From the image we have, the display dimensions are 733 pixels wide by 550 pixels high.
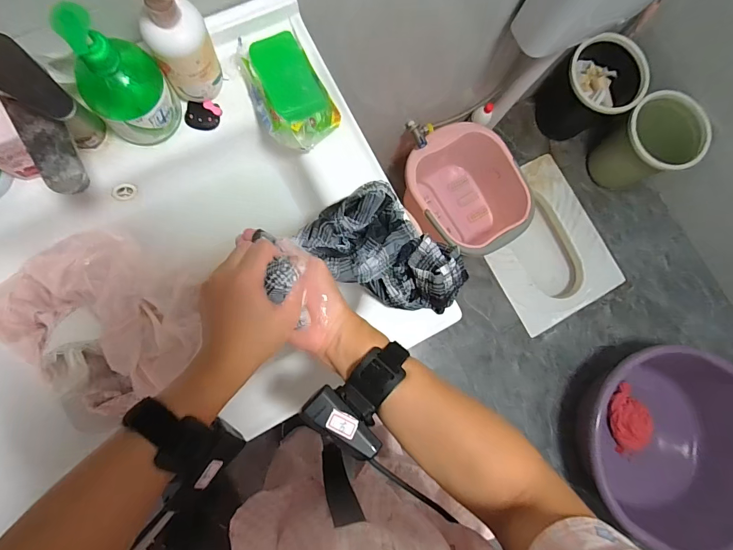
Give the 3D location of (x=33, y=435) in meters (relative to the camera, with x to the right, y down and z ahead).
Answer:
(-0.391, 0.189, 0.438)

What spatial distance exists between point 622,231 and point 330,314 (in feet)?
4.94

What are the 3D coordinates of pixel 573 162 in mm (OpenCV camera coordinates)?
(812, -442, 1525)

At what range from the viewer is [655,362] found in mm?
1312

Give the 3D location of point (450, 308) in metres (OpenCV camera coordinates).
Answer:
(0.102, 0.041, 0.469)

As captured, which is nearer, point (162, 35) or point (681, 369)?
point (162, 35)

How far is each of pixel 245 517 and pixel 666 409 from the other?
1.48m

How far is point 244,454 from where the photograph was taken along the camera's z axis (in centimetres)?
111.1

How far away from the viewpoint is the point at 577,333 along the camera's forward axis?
4.399ft

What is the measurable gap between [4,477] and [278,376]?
319 mm

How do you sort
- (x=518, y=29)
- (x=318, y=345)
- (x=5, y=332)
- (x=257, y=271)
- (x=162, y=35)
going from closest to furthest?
1. (x=257, y=271)
2. (x=318, y=345)
3. (x=162, y=35)
4. (x=5, y=332)
5. (x=518, y=29)

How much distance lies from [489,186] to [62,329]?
1.21 metres

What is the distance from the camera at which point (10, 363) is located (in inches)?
17.34

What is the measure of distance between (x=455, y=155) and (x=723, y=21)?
3.026ft

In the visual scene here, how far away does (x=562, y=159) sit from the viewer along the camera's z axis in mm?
1522

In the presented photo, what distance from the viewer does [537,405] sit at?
1296 millimetres

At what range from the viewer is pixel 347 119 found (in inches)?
19.22

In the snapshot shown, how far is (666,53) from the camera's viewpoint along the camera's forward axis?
1.43 metres

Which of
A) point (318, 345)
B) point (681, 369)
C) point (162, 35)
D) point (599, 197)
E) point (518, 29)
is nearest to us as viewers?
point (318, 345)

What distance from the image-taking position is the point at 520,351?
131.6 cm

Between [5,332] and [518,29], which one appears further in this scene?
[518,29]

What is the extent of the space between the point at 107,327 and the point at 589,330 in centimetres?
141.1

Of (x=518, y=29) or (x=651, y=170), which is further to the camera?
(x=651, y=170)
